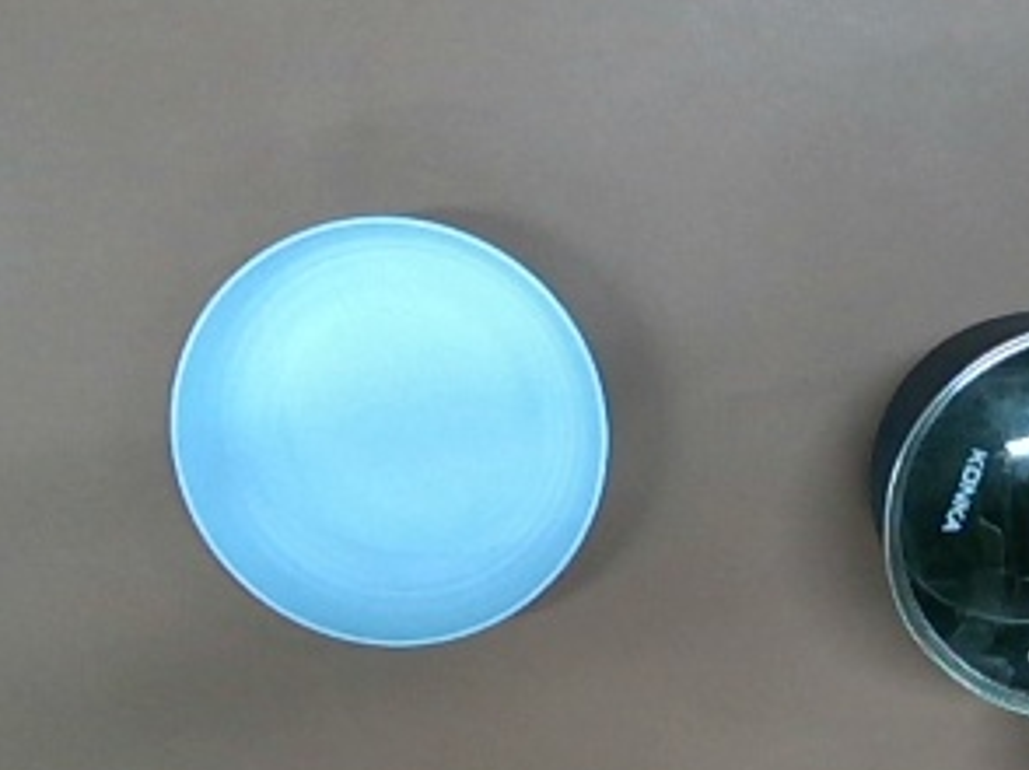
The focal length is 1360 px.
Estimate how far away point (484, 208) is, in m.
0.62
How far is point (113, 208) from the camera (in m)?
0.62
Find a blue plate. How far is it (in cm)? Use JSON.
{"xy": [393, 435], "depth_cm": 63.9}
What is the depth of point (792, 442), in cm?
64.1
